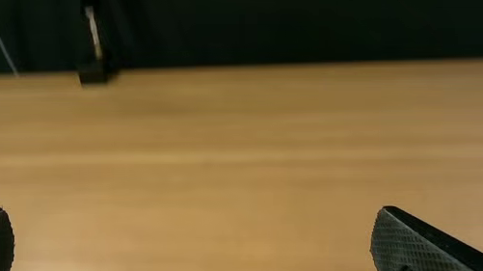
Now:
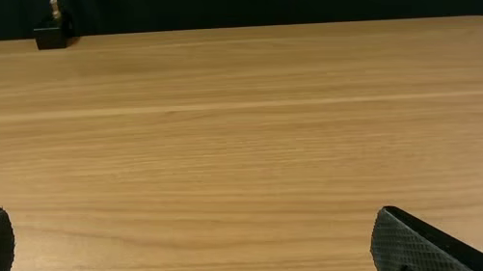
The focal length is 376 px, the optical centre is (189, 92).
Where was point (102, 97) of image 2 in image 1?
[142, 142]
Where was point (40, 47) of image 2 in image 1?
[82, 82]
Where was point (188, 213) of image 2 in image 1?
[224, 270]
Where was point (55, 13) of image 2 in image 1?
[97, 53]
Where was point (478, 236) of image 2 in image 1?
out of view
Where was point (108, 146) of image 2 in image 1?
[149, 194]
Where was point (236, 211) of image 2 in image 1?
out of view
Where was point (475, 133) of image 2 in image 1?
out of view
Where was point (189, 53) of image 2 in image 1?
[223, 96]
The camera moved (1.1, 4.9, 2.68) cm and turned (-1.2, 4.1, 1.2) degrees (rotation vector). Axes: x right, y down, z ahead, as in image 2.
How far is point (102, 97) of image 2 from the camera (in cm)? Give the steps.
Same point in image 1: (142, 142)
Lens distortion: small
With the camera's turn undone = (142, 142) rotated by (1.2, -4.1, -1.2) degrees = (116, 136)
Disparity in y = 136 − 97 = 39 px
Pixels from centre = 136 − 92 = 44 px
Depth = (focal length × move down − pixels from centre × move ahead) / disparity = (376 × 4.9 − 44 × 2.68) / 39 = (1842.4 − 117.92) / 39 = 1724.48 / 39 = 44.2 cm
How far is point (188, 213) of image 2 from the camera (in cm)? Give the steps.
Same point in image 1: (224, 270)
Lens distortion: small
With the camera's turn undone = (224, 270) rotated by (1.2, -4.1, -1.2) degrees = (200, 259)
Disparity in y = 259 − 213 = 46 px
Pixels from centre = 259 − 92 = 167 px
Depth = (focal length × move down − pixels from centre × move ahead) / disparity = (376 × 4.9 − 167 × 2.68) / 46 = (1842.4 − 447.56) / 46 = 1394.84 / 46 = 30.3 cm
